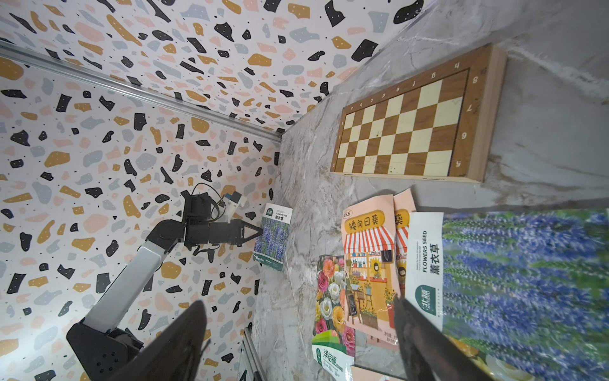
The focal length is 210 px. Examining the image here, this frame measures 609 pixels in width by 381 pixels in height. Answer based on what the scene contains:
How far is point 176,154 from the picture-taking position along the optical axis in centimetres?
77.2

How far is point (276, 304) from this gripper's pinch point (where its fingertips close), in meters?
0.57

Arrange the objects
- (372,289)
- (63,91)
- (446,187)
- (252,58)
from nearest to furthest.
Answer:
1. (446,187)
2. (372,289)
3. (252,58)
4. (63,91)

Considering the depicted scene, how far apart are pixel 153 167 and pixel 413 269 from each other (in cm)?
82.6

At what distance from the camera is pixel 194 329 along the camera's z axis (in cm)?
8.5

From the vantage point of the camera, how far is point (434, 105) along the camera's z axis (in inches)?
9.31

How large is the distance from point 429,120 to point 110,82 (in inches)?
35.73

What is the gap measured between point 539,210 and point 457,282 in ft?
0.29

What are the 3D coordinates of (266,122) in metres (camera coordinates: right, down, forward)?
(-0.129, -0.241, 0.825)

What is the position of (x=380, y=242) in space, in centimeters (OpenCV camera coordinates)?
(11.0, 6.8, 29.2)

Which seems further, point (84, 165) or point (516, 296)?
point (84, 165)

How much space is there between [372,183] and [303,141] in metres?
0.34

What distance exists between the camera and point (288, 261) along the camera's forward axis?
575 mm

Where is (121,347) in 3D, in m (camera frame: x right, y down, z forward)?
(-0.356, 0.295, 0.424)

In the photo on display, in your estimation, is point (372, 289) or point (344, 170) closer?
point (372, 289)

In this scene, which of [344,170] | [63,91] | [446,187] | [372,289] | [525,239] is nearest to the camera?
[525,239]

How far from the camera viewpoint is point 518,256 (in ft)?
0.56

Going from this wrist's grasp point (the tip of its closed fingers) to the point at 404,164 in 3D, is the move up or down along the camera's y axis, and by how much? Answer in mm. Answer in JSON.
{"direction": "up", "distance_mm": 78}

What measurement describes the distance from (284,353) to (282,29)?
66.2cm

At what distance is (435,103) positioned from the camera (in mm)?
237

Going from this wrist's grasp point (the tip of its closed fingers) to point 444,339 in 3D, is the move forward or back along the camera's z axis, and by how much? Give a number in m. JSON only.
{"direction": "back", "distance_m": 0.025}

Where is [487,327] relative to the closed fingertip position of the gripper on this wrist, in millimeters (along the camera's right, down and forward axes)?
(160, 60, 87)

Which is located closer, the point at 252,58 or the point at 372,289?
the point at 372,289

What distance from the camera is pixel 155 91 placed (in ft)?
2.38

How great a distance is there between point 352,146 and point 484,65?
0.19 m

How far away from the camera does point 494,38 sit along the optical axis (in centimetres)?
22.3

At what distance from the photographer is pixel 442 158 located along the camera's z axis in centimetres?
21.8
